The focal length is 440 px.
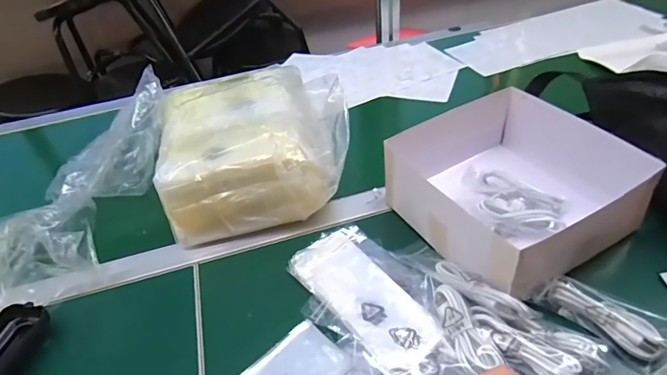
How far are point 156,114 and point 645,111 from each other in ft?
2.058

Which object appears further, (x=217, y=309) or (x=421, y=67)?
(x=421, y=67)

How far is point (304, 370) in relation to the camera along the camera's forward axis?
40.3 cm

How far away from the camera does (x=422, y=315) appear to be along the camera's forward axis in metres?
0.422

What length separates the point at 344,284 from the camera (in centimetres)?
45.9

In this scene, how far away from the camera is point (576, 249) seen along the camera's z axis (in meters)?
0.436

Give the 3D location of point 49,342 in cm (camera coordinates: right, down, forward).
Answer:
(-29.8, 16.2, 46.3)

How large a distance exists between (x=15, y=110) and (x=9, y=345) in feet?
4.035

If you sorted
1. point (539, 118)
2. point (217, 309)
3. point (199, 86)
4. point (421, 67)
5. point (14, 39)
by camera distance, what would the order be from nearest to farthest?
1. point (217, 309)
2. point (539, 118)
3. point (199, 86)
4. point (421, 67)
5. point (14, 39)

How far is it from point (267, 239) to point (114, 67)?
129.8 centimetres

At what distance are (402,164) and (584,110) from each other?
30.1cm

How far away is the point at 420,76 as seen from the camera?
2.651 feet

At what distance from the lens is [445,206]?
44.0cm

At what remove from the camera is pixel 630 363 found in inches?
14.99

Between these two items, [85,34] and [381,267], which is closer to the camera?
[381,267]

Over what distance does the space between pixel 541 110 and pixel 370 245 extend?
0.269m

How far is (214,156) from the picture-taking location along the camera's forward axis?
1.621ft

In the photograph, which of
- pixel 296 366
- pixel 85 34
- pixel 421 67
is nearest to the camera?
pixel 296 366

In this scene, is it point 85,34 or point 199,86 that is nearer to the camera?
point 199,86

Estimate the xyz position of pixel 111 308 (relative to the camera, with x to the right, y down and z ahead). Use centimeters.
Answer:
(-24.7, 13.5, 49.0)

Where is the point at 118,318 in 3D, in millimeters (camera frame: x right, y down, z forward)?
(-236, 144, 484)

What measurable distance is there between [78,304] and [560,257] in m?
0.511

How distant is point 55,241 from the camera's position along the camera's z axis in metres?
0.463
